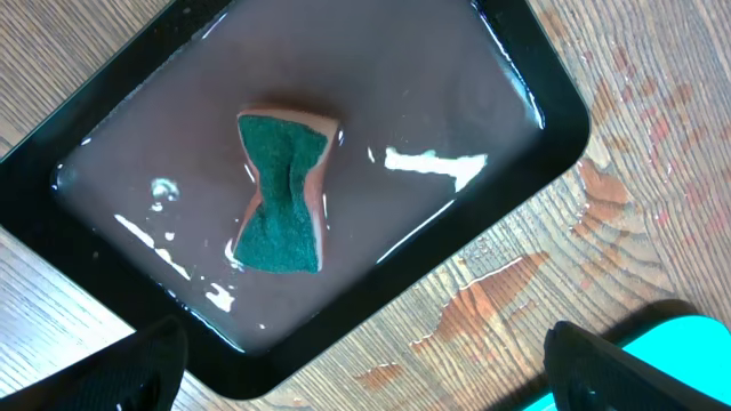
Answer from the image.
My fingers vs the green sponge at (282,194): how far apart, left to right? Report lengths in inches. Roughly is fine. Left by 2 in
How far is it, along the gripper's heading, from the fingertips to the green sponge at (282,194)? Report lengths in inches. Roughly is fine. 5 in
